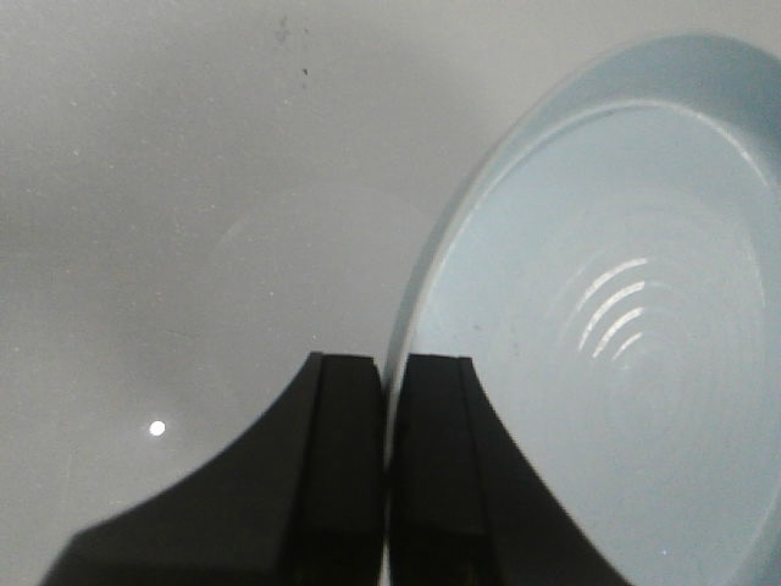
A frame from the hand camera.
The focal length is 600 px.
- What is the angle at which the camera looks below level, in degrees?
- About 64°
